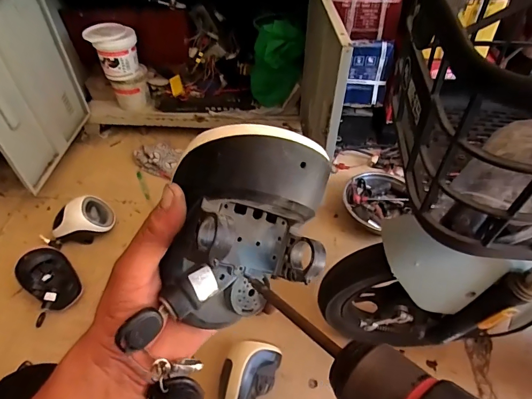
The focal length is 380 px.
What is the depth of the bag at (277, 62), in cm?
114.4
